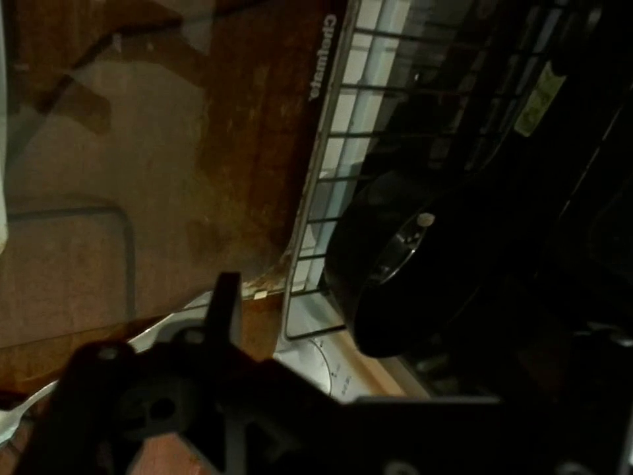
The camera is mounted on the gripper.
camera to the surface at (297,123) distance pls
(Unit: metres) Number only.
0.27
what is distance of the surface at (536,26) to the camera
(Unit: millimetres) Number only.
278
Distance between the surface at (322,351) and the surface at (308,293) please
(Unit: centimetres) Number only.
3
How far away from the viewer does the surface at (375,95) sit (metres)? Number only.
0.23
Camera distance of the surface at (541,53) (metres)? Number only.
0.28
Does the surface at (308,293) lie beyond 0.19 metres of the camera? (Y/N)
Y
